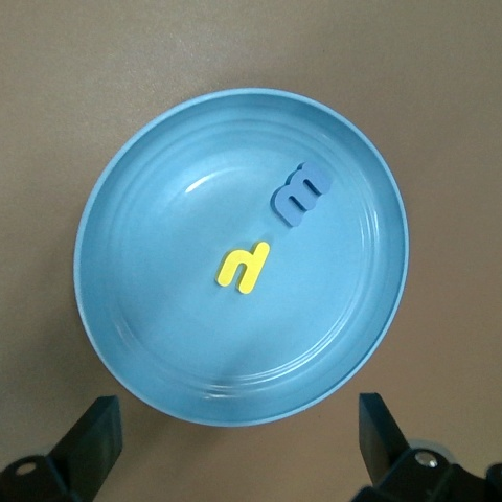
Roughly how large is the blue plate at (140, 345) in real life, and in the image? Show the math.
Actual size ≈ 19.4 cm
Edge pixels: (241, 90), (241, 426)
Size in the image = 426 − 90 = 336 px
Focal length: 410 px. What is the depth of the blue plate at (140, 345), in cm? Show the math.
Distance from the camera = focal length × actual size ÷ size in the image = 410 × 19.4 ÷ 336 = 23.7 cm
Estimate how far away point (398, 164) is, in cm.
27.2
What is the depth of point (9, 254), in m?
0.213
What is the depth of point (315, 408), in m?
0.292
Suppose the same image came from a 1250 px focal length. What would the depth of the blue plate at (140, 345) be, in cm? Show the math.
Distance from the camera = focal length × actual size ÷ size in the image = 1250 × 19.4 ÷ 336 = 72.2 cm
